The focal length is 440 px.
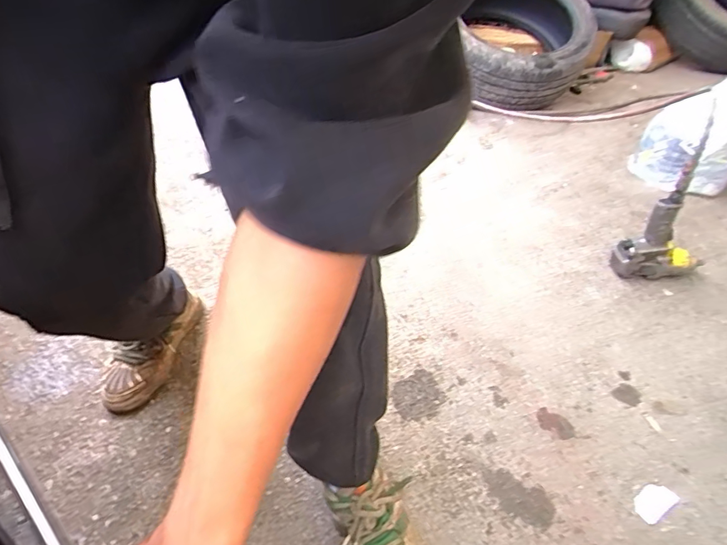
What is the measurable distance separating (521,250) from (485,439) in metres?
0.605

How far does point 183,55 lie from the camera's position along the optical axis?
34.4 centimetres

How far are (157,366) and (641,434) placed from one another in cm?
85.6

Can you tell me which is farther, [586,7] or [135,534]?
[586,7]

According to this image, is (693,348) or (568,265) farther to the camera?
(568,265)

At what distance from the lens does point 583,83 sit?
6.697 feet

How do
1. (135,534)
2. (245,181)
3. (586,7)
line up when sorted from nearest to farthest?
(245,181) → (135,534) → (586,7)

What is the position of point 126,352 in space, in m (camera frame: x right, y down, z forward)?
(-0.427, 0.145, 0.800)

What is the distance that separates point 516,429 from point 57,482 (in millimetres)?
747

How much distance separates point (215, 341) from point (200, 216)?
3.668 feet

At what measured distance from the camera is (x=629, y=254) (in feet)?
3.285

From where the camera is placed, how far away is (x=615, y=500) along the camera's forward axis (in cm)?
65.8

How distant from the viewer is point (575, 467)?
2.285ft

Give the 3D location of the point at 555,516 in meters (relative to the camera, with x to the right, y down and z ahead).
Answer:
(0.279, 0.355, 0.644)

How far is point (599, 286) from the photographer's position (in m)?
1.029

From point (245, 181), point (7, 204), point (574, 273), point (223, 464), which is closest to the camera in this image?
point (245, 181)

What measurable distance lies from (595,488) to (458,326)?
37.2cm

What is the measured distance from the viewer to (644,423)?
2.468ft

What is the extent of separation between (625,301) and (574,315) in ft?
0.473

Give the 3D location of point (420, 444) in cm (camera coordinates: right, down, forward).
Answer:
(9.5, 28.5, 73.4)

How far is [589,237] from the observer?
1.187 meters

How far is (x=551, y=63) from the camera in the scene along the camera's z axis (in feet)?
5.257

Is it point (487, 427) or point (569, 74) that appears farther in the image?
point (569, 74)
